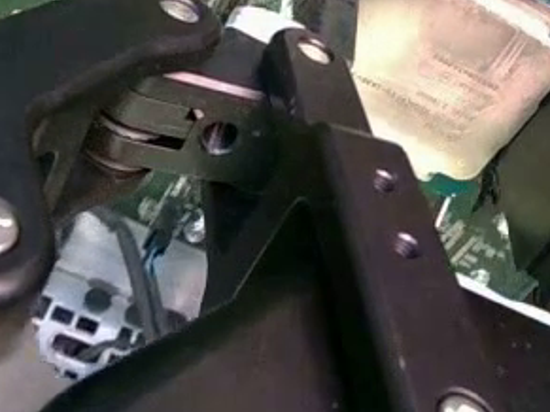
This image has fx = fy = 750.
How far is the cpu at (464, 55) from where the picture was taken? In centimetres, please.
14.1 centimetres.
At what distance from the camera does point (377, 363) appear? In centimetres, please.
6.6 centimetres.
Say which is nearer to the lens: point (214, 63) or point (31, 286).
Point (31, 286).
